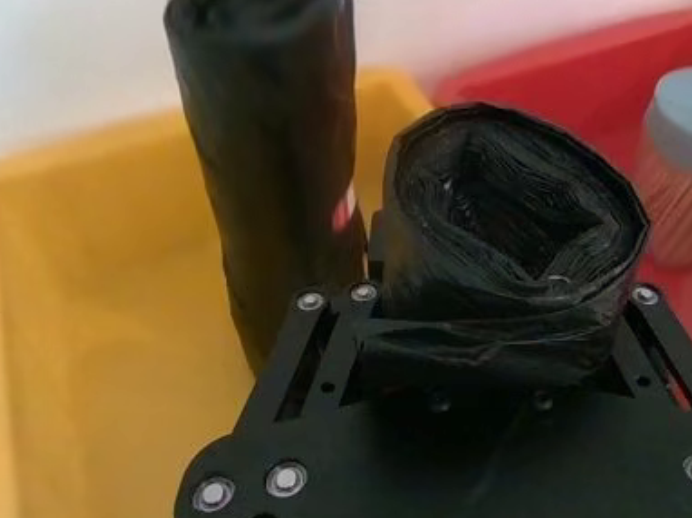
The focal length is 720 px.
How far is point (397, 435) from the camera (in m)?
0.120
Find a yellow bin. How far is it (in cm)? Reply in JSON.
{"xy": [107, 366], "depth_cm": 27.7}
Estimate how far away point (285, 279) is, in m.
0.230
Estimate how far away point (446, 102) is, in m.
0.337
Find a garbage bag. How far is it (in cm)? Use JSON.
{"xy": [259, 35], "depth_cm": 18.4}
